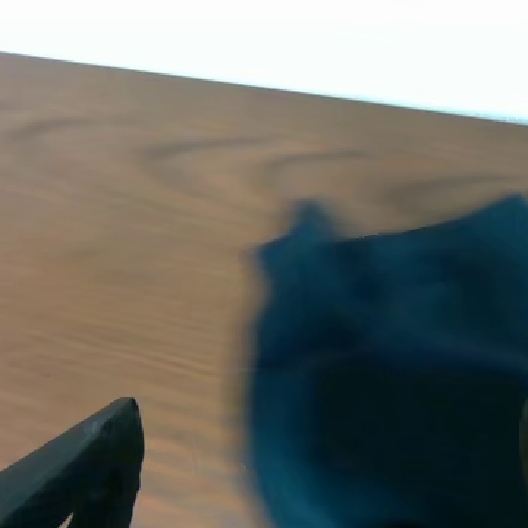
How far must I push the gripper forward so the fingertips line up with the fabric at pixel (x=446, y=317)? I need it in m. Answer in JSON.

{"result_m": 0.211}

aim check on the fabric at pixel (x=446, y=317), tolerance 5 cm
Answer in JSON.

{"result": false}

